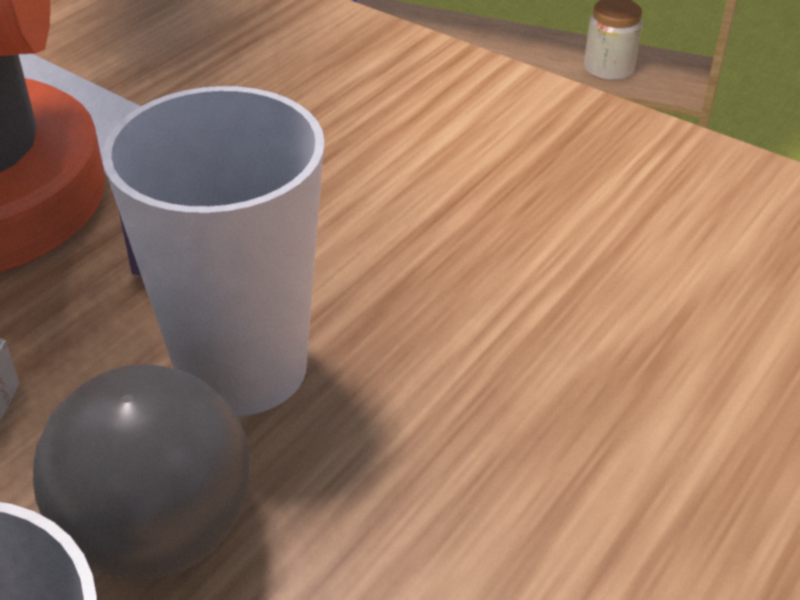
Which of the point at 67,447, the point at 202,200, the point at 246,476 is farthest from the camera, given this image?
the point at 202,200

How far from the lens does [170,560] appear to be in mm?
356

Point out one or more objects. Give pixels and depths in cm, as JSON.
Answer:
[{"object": "cup", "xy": [225, 255], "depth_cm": 37.5}]

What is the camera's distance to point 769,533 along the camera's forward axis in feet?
1.326

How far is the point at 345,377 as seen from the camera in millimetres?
460

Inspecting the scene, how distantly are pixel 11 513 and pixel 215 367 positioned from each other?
11.9cm

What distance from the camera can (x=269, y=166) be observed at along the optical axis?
16.89 inches

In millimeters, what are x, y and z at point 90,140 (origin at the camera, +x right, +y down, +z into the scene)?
(-148, -76, 527)

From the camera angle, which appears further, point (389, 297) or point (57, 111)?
point (57, 111)

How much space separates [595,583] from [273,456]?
130 mm

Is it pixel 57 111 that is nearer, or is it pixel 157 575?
pixel 157 575

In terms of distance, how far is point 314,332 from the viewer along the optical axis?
0.480m

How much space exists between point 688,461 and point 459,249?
0.152 meters

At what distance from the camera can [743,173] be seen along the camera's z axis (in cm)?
56.9

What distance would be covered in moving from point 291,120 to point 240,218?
61 mm

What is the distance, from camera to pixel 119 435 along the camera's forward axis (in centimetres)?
34.5

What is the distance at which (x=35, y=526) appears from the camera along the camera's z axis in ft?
1.027

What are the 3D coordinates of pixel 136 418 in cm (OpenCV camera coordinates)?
(-8.3, 3.7, 34.8)
